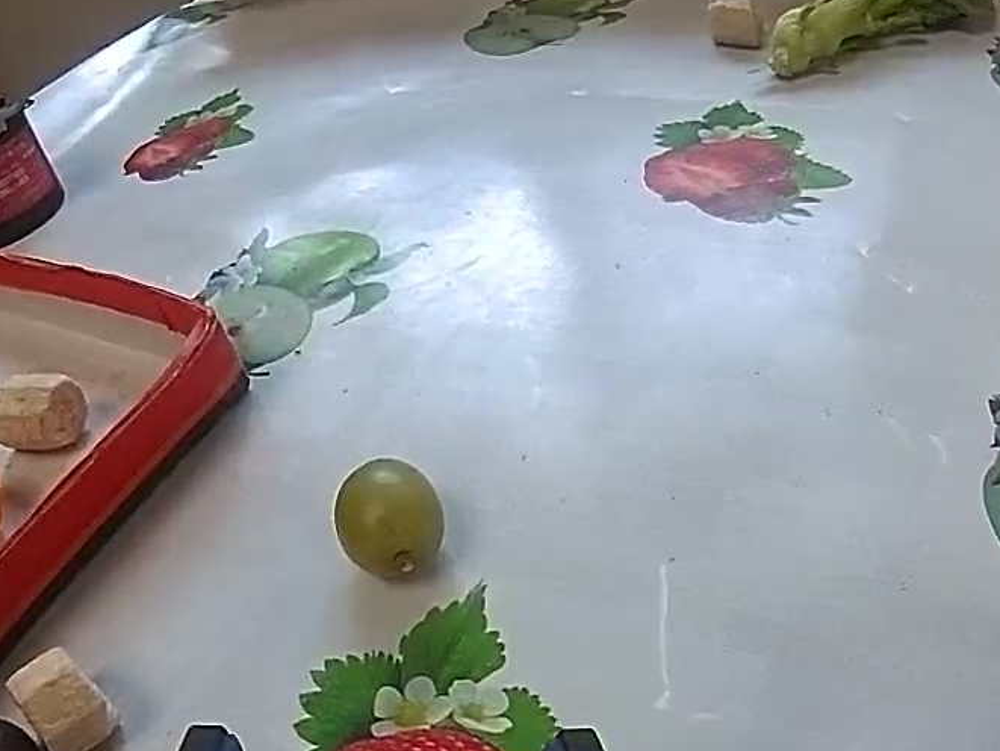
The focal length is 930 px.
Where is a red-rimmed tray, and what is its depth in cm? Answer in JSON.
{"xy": [194, 349], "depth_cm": 25.6}
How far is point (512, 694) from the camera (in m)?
0.196
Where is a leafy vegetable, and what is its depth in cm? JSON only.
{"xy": [882, 0], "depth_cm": 33.9}
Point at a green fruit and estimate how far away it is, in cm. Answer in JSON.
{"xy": [389, 515], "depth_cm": 21.2}
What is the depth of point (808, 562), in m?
0.197
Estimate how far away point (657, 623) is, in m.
0.198
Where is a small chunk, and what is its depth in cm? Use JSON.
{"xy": [731, 18], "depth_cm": 36.4}
